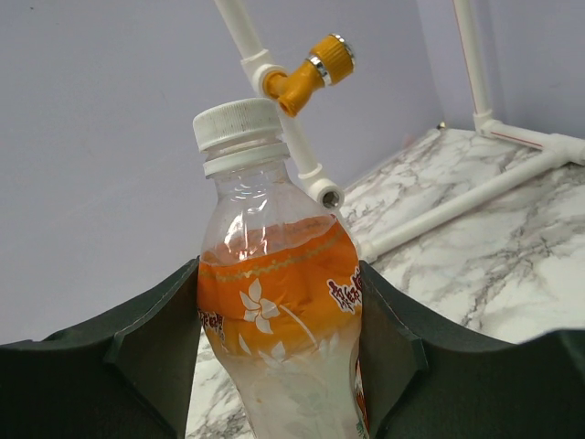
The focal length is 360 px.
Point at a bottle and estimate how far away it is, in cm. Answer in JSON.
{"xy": [279, 283], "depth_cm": 10.5}
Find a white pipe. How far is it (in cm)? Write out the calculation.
Location: (547, 160)
Opposite edges: (363, 253), (561, 154)
Apparent size = √((561 − 363)² + (253 − 154)²) = 221 px
Physical size ≈ 33.2 cm
Distance = focal length × physical size / apparent size = 360 × 33.2 / 221 = 54.1 cm
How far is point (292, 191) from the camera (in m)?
0.123
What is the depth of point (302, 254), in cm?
11.1
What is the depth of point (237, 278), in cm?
10.7
